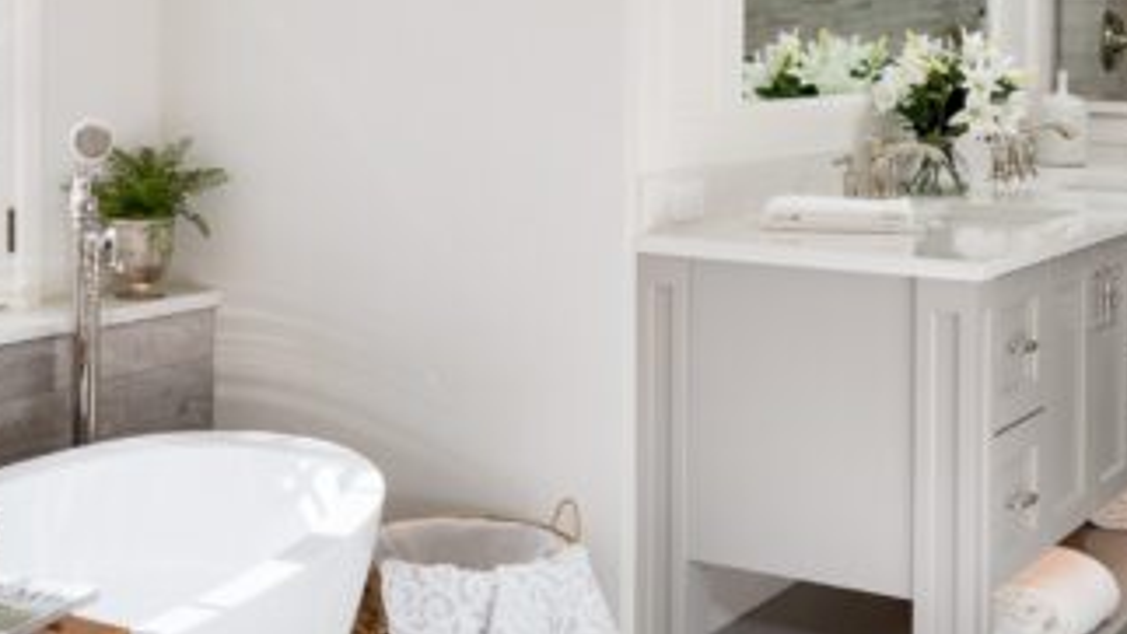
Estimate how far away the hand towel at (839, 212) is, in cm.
352.7
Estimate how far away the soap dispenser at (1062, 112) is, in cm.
513.3
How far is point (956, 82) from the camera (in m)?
4.457
